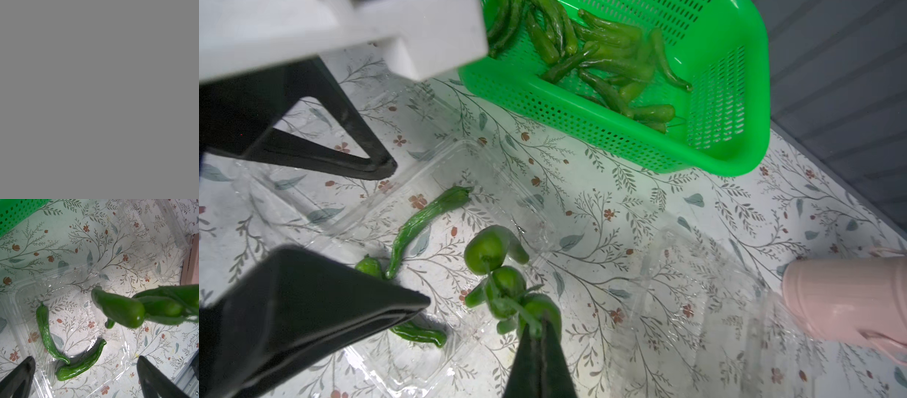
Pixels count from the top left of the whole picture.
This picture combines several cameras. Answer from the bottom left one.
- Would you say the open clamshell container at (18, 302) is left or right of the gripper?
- Easy: left.
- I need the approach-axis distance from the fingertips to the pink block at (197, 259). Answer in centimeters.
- Looks like 25.1 centimeters.
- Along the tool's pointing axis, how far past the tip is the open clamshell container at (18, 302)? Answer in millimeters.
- Around 94 millimeters forward.
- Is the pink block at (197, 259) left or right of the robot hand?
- The answer is right.
